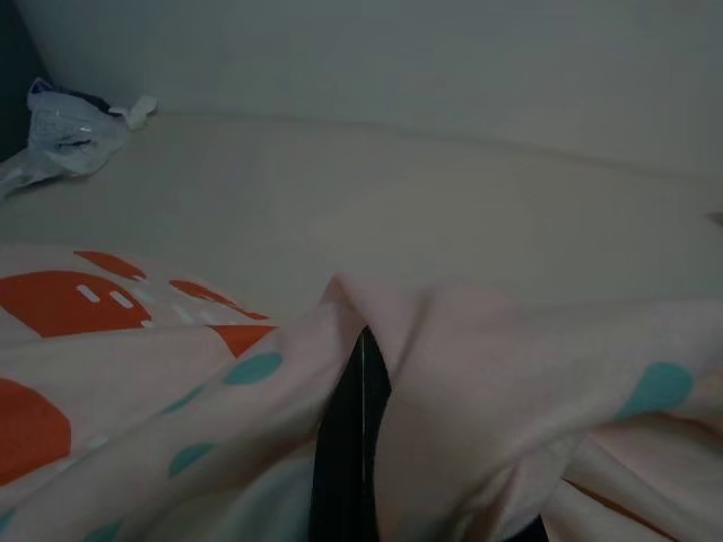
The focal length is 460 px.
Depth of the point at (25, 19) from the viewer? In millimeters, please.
873

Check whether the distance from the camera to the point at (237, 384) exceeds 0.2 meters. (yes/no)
No

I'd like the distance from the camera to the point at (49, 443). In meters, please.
0.145

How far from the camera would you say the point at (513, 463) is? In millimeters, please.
65

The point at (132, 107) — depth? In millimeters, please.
928

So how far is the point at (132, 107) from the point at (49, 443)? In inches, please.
37.0

